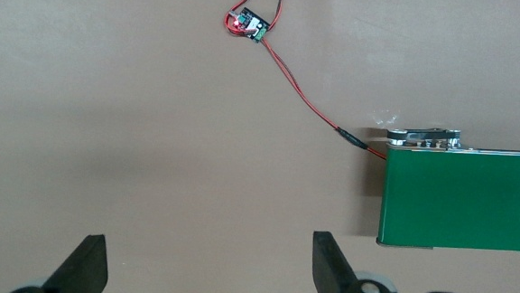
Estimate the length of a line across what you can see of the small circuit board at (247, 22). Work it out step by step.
True size ≈ 4.9 cm
Edge pixels: (238, 15), (264, 34)
Apparent size = sqrt((264 - 238)^2 + (34 - 15)^2) = 32 px
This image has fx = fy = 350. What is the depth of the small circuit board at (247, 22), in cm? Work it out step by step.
Distance = focal length * true size / apparent size = 350 * 4.9 / 32 = 53.6 cm
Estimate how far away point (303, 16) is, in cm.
55.3
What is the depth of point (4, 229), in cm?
60.7
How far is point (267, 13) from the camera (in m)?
0.553
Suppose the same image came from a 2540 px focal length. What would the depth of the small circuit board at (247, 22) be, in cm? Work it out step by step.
Distance = focal length * true size / apparent size = 2540 * 4.9 / 32 = 388.9 cm
